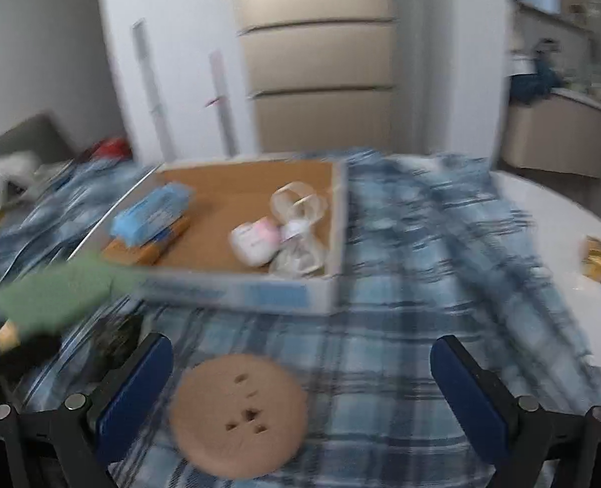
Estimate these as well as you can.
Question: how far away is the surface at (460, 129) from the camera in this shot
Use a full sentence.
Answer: In this image, the depth of the surface at (460, 129) is roughly 1076 mm.

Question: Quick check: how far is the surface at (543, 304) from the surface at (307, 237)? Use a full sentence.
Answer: The actual distance between the surface at (543, 304) and the surface at (307, 237) is close to 201 mm.

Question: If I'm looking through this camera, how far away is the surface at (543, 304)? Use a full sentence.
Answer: From the lens, the surface at (543, 304) is about 162 mm away.

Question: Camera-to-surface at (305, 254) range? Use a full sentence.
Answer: In this image, the depth of the surface at (305, 254) is roughly 258 mm.

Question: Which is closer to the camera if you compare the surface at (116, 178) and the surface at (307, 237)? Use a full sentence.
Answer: Of the surface at (116, 178) and the surface at (307, 237), the one in front from the camera's view is the surface at (307, 237).

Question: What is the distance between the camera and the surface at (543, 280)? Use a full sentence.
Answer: The estimated depth of the surface at (543, 280) from the camera is 201 mm.

